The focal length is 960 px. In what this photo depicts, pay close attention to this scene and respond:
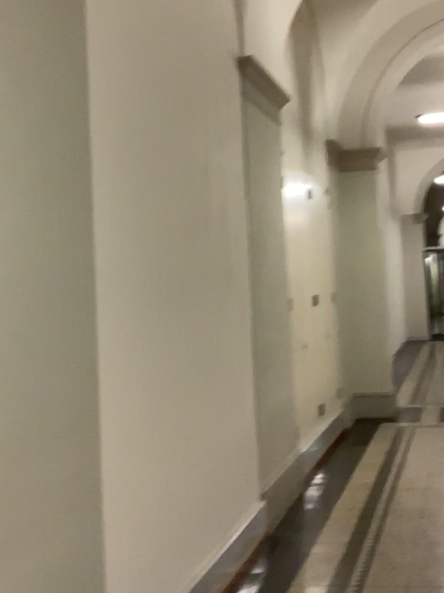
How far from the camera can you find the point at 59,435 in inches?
129

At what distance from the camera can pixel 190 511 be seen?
448cm

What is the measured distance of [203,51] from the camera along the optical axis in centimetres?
458

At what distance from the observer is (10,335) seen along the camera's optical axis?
113 inches

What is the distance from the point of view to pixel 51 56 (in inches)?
128

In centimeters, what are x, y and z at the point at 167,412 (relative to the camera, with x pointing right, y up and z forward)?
(-24, -50, 430)

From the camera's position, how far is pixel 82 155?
3.55 m

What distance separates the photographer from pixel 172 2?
4.57 meters

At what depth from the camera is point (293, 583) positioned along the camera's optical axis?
4.92 metres

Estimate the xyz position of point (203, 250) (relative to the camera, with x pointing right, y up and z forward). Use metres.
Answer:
(-0.08, 0.22, 4.52)

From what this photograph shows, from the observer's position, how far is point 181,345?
14.6 feet
